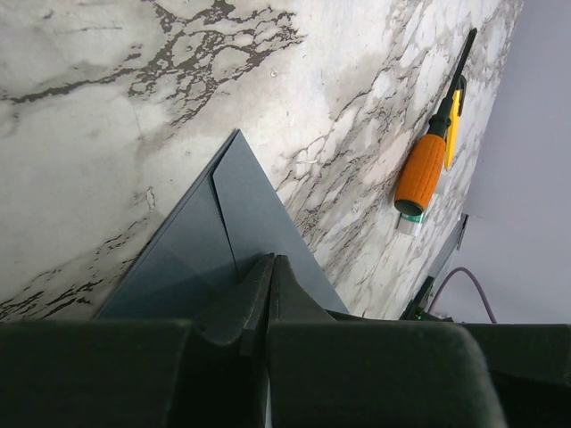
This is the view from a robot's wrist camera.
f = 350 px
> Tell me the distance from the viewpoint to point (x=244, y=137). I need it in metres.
Maybe 0.118 m.
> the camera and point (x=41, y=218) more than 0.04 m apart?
Yes.
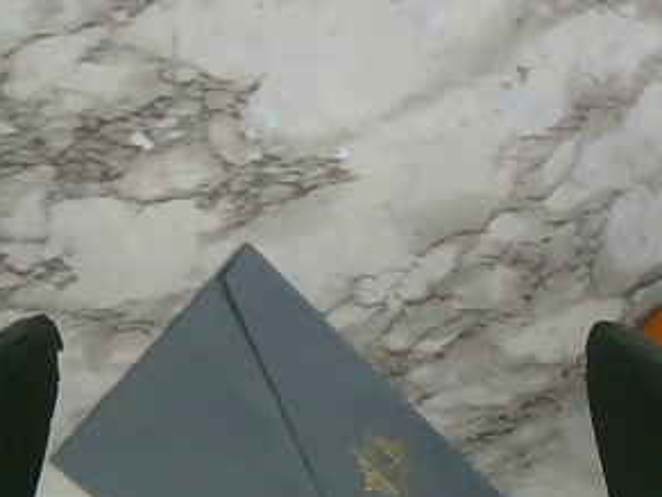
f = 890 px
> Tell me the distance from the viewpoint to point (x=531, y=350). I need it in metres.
Maybe 0.423 m.
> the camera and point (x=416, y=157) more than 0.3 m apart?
Yes.
